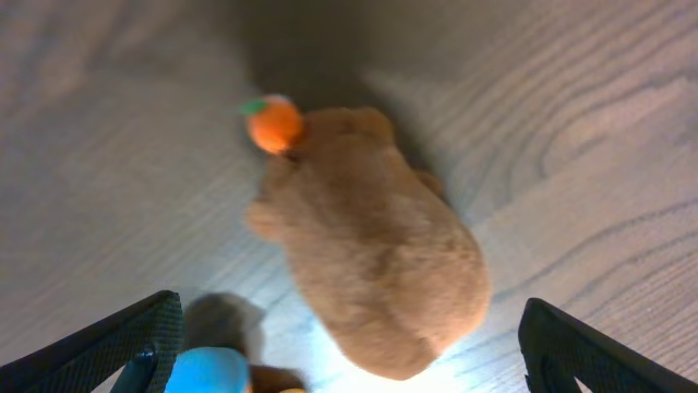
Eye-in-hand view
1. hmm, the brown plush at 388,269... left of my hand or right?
right
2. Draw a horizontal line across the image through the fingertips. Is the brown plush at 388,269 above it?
yes
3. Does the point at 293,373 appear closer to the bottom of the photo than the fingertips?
yes
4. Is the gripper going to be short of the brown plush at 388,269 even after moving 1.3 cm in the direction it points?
yes
